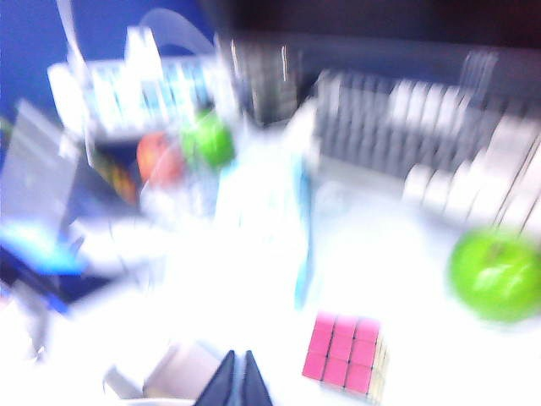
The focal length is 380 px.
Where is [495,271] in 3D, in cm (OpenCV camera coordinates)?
(16.9, 5.4, 29.7)

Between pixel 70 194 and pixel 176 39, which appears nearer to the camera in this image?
pixel 70 194

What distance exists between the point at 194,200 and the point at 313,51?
0.883ft

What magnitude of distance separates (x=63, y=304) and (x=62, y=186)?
0.288ft

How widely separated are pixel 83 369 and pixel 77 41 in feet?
1.482

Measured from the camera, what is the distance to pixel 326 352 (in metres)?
0.321

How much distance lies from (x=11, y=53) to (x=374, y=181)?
19.39 inches

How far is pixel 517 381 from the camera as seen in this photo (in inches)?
11.92

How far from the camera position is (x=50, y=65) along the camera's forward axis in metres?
0.541

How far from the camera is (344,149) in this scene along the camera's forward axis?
0.476 meters

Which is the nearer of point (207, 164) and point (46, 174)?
point (46, 174)

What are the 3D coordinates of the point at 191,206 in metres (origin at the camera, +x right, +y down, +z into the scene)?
(-0.121, 0.007, 0.553)

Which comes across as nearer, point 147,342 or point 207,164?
point 147,342

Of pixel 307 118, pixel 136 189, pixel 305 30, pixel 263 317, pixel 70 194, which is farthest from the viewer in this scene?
pixel 136 189

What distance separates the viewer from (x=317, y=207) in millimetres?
473

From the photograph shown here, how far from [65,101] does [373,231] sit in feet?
1.438

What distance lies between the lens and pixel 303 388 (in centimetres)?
36.7

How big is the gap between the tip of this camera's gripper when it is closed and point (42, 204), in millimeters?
157

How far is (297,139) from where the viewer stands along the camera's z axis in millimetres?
525

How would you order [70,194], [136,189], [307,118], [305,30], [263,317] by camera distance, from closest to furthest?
[70,194], [305,30], [263,317], [307,118], [136,189]

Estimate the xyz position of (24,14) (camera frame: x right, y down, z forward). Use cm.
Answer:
(-32.7, -24.3, 49.8)

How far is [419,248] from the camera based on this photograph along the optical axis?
40.7cm

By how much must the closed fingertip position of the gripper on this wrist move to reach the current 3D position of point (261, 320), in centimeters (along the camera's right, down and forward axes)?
(-0.6, 9.4, 32.9)

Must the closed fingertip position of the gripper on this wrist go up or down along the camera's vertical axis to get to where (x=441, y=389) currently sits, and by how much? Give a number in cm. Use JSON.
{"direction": "down", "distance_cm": 12.0}

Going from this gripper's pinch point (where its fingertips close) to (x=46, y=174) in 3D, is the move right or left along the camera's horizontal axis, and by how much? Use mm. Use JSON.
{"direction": "left", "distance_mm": 111}

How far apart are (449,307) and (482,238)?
0.266ft

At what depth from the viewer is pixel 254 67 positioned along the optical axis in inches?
21.79
